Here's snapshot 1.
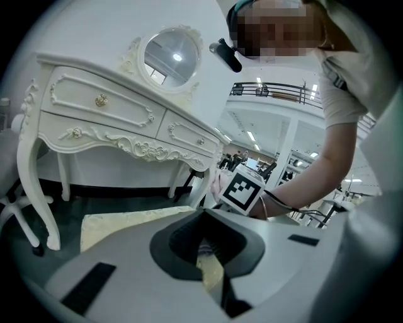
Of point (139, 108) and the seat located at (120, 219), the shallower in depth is the seat located at (120, 219).
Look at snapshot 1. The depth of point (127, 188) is six hundred ninety-one millimetres.
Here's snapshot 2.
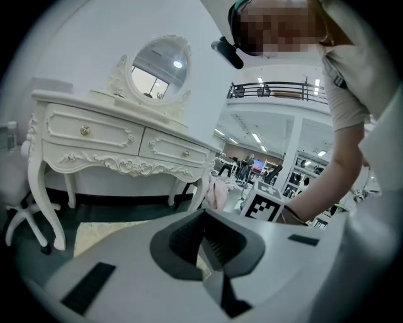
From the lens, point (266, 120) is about two thousand five hundred seventy-one millimetres away.
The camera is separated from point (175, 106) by seven hundred fourteen millimetres.
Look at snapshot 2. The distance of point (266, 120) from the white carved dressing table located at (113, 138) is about three thousand five hundred eighty-five millimetres.
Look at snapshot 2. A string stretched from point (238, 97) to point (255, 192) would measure three thousand eight hundred ninety-two millimetres.
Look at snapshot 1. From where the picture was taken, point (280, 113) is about one thousand eight hundred seventy-one millimetres away.
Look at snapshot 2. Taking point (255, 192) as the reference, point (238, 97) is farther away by two thousand seven hundred ninety-three millimetres.
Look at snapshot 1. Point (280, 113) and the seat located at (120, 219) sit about three thousand one hundred forty-eight millimetres from each other.
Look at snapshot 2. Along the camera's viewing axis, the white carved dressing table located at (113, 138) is two hundred sixty millimetres out.
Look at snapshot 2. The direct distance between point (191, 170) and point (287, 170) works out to two thousand two hundred thirty-two millimetres.
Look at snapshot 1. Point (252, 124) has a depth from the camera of three thousand five hundred twenty millimetres.
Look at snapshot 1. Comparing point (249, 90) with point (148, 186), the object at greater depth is point (249, 90).
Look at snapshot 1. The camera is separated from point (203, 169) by five hundred sixty millimetres.
